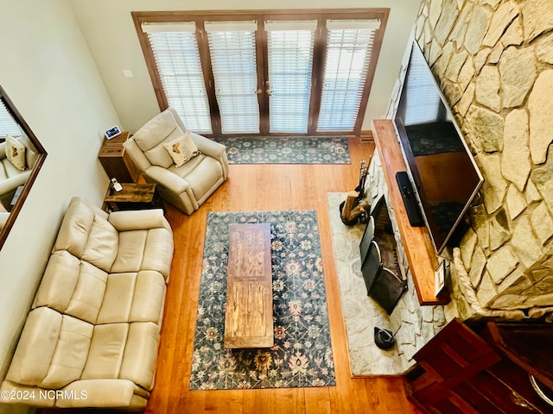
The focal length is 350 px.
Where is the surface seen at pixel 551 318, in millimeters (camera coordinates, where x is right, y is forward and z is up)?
(1570, 1969, -638)

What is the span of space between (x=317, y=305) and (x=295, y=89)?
2680 mm

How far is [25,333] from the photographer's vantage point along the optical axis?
103 inches

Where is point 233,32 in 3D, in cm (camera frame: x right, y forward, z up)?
(-48, 384, 195)

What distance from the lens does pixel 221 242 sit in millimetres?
3988

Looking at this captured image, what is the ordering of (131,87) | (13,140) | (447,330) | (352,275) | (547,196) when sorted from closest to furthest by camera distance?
(547,196)
(447,330)
(13,140)
(352,275)
(131,87)

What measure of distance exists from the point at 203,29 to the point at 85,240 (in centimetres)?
253

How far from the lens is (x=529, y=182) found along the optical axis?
164 centimetres

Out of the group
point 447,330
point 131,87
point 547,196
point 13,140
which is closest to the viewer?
point 547,196

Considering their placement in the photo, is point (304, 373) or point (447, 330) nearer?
point (447, 330)

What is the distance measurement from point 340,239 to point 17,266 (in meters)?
3.05

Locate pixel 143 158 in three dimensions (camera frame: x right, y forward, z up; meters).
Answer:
(-1.53, 3.96, 0.56)

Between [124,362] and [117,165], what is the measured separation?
230cm

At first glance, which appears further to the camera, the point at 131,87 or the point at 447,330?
the point at 131,87

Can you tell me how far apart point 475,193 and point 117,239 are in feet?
10.6

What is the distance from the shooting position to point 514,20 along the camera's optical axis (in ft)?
5.73

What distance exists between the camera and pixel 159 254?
135 inches

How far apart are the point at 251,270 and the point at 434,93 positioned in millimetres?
2172

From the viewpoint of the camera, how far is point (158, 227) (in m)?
3.63

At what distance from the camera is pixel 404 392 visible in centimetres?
302

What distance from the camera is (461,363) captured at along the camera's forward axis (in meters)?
2.21

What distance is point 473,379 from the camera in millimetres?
2230

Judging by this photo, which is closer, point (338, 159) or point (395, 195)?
point (395, 195)
